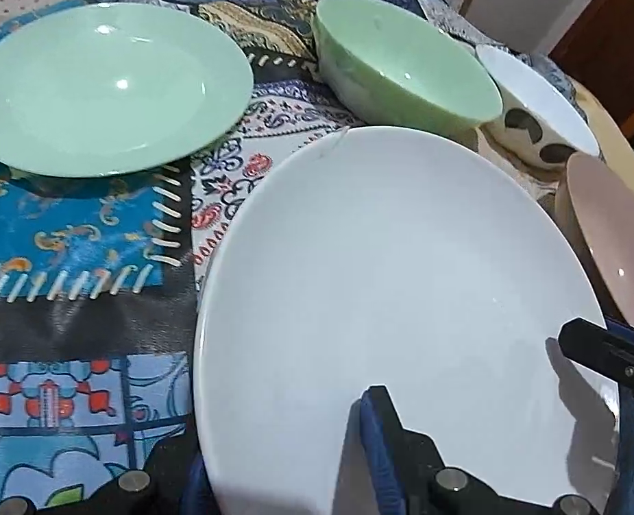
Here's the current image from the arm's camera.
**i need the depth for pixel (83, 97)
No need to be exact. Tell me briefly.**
The scene depth at pixel (83, 97) is 22 centimetres.

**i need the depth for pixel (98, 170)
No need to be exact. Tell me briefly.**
The scene depth at pixel (98, 170) is 18 centimetres.

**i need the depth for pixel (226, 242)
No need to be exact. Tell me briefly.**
The scene depth at pixel (226, 242) is 11 centimetres.

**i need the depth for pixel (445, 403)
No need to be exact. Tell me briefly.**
The scene depth at pixel (445, 403) is 14 centimetres.

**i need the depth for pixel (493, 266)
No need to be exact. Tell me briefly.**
The scene depth at pixel (493, 266) is 18 centimetres.

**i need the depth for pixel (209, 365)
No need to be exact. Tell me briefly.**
The scene depth at pixel (209, 365) is 9 centimetres.

